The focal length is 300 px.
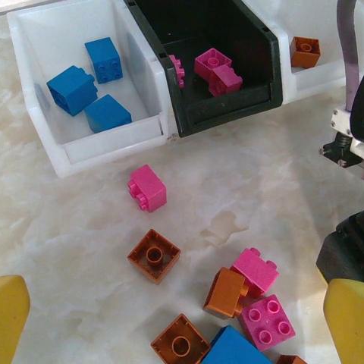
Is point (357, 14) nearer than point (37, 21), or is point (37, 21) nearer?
point (37, 21)

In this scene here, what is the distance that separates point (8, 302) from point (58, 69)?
340mm

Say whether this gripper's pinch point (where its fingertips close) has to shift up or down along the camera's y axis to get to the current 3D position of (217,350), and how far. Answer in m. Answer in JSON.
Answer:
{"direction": "down", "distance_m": 0.080}

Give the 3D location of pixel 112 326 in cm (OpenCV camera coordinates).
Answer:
(-5.5, 11.6, 23.5)

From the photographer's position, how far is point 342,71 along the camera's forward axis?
338 mm

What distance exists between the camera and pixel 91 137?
0.886 feet

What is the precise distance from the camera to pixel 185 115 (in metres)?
0.291

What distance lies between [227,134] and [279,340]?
0.207 m

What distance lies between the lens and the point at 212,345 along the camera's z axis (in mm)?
209

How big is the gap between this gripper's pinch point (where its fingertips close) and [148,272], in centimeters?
14.9

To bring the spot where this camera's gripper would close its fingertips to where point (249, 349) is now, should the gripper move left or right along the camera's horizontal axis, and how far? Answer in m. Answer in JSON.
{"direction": "right", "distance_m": 0.048}

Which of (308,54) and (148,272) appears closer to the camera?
(148,272)

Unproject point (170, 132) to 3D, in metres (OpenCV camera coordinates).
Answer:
(-0.011, -0.048, 0.290)

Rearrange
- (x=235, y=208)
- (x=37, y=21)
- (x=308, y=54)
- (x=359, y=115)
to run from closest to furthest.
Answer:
(x=359, y=115), (x=235, y=208), (x=37, y=21), (x=308, y=54)

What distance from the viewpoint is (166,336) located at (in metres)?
0.215

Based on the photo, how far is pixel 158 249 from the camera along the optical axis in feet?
0.807

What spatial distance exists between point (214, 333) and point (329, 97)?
0.304m

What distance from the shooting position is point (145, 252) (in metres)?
0.252

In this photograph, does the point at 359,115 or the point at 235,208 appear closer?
the point at 359,115

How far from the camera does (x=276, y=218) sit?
287 mm

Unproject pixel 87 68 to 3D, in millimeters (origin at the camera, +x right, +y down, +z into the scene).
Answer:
(-118, -142, 370)

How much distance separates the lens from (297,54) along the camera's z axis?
0.371 m

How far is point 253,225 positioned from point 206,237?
0.153ft

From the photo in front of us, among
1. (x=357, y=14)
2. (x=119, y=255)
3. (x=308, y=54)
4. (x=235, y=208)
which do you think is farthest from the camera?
(x=308, y=54)

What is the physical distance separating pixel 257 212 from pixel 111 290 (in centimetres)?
15.1

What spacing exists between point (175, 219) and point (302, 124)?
18.9 centimetres

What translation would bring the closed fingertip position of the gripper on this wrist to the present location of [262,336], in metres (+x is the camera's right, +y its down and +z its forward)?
(0.061, 0.078, 0.125)
